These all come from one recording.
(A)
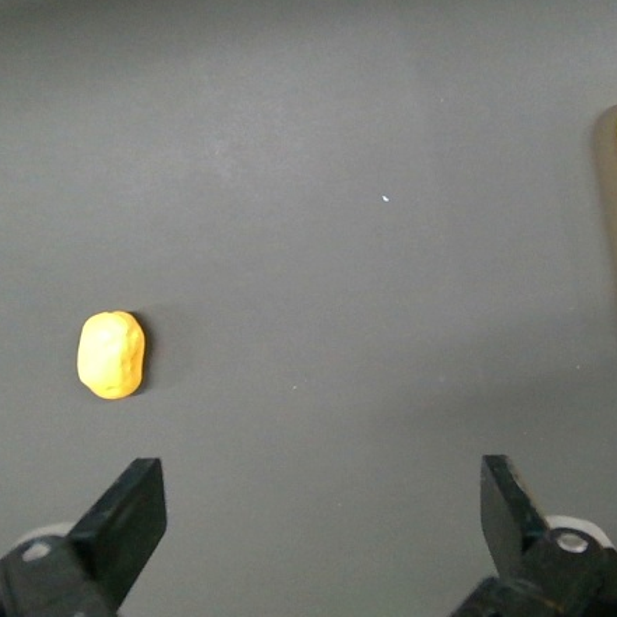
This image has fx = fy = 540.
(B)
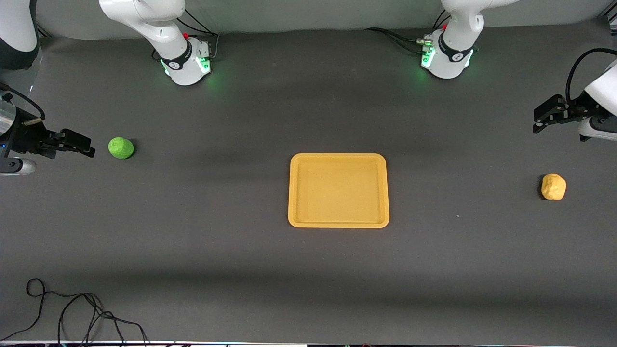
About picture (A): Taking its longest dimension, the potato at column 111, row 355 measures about 0.092 metres.
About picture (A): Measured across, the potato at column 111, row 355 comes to 0.065 metres.
